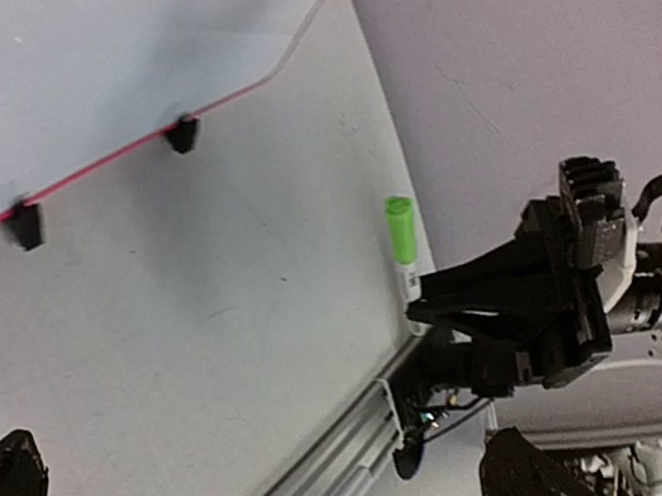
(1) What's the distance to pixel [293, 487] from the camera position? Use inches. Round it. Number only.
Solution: 17
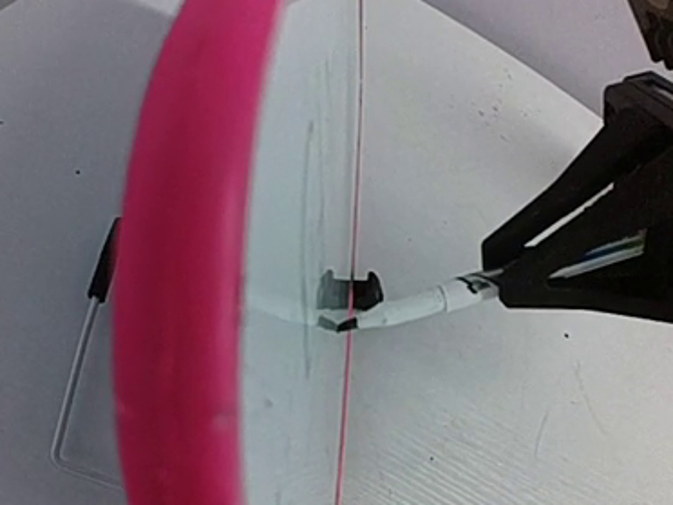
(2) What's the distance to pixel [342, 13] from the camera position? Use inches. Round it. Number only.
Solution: 24
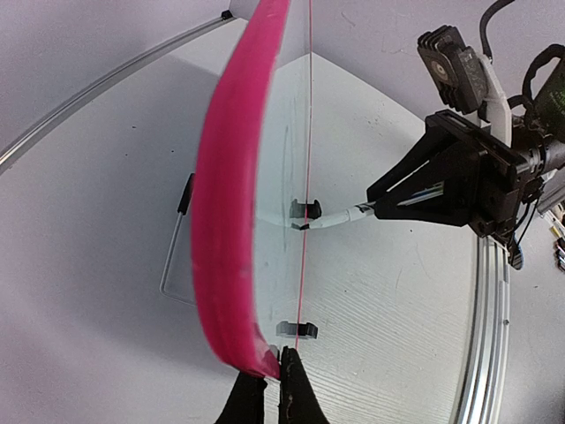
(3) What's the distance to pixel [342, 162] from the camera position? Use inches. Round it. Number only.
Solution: 19
